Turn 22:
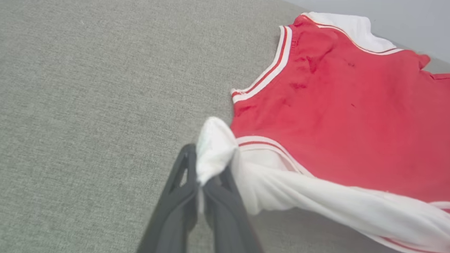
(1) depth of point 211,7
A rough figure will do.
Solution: 35 cm
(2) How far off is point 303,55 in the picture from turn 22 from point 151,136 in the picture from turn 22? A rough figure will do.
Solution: 20 cm
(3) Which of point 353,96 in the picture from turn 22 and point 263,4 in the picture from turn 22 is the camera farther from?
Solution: Point 263,4 in the picture from turn 22
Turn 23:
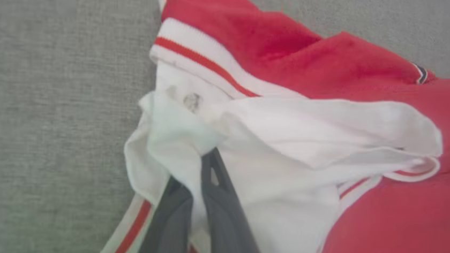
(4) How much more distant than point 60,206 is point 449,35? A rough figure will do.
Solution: 16 cm
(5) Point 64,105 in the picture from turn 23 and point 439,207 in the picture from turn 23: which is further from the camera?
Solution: Point 439,207 in the picture from turn 23
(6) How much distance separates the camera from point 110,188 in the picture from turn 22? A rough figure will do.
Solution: 17 cm
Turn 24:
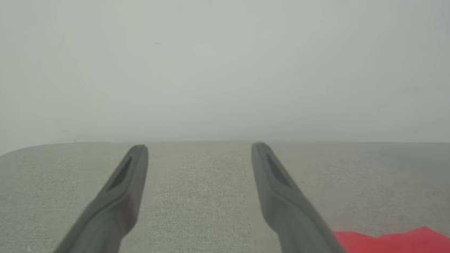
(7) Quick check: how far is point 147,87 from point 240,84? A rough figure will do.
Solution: 23 cm
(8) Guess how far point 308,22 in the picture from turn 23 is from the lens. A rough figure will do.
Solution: 20 cm
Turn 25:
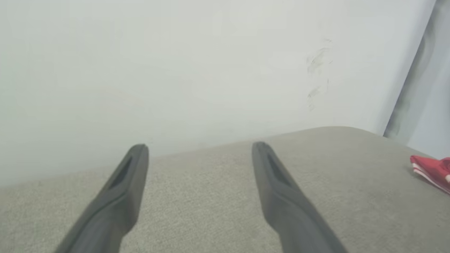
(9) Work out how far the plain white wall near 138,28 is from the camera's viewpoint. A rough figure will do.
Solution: 46 cm
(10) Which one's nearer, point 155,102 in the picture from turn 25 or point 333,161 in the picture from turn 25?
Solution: Point 333,161 in the picture from turn 25
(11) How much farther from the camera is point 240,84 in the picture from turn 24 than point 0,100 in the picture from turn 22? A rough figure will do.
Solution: 47 cm
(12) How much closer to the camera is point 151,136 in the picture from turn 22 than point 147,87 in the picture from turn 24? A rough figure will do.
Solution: 45 cm
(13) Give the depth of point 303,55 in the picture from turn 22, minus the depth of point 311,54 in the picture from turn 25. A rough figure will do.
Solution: -40 cm
